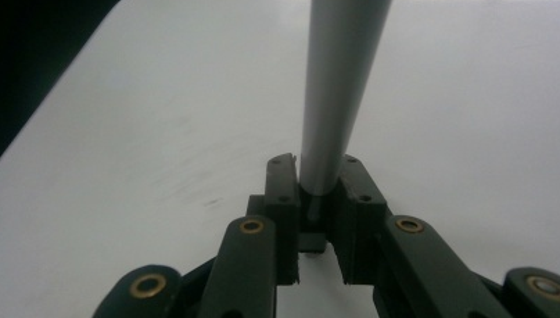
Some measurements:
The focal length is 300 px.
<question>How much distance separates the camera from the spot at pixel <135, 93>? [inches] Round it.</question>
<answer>Looks like 9 in.</answer>
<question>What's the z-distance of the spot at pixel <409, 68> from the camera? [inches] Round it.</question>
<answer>Somewhere near 8 in.</answer>
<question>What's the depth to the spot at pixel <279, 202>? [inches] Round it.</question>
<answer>The spot at pixel <279, 202> sits about 3 in away.</answer>
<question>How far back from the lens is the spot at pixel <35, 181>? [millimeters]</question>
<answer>Roughly 217 mm from the viewpoint.</answer>
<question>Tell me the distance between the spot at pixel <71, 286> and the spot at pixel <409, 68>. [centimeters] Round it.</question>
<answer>It comes to 23 cm.</answer>
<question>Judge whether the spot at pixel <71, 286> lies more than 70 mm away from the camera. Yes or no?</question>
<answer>yes</answer>
